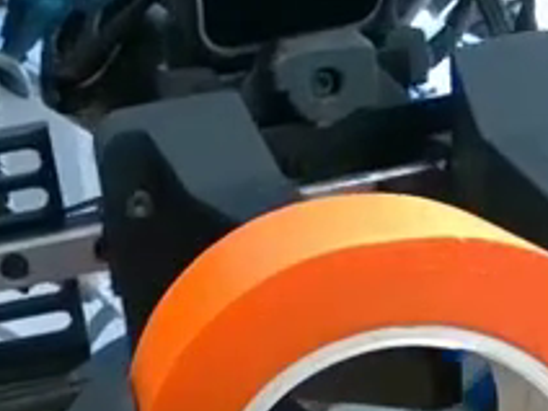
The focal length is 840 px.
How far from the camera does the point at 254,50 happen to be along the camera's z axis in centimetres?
20.1

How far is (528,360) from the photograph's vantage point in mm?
97

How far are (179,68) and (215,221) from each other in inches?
2.74

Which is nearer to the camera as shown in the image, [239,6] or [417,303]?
[417,303]

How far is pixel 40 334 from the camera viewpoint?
0.608ft

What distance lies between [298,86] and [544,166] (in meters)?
0.061

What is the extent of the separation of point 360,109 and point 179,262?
5.6cm

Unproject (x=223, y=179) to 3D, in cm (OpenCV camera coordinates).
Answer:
(-0.9, -0.4, 14.8)

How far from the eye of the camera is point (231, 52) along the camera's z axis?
200 millimetres

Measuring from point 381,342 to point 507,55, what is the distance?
9.7cm

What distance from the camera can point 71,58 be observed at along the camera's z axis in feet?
0.973

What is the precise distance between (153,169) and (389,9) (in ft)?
0.269

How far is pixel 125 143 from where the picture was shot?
15.7 centimetres

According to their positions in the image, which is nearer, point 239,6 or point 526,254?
point 526,254

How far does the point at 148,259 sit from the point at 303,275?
7.8 centimetres

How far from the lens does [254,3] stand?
0.647ft

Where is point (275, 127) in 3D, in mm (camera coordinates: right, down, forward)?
(-1, -17, 186)

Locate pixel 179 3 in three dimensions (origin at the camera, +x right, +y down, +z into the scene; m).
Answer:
(-0.022, -0.046, 0.195)

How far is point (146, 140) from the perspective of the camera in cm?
15.6

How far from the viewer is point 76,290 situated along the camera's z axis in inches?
7.41
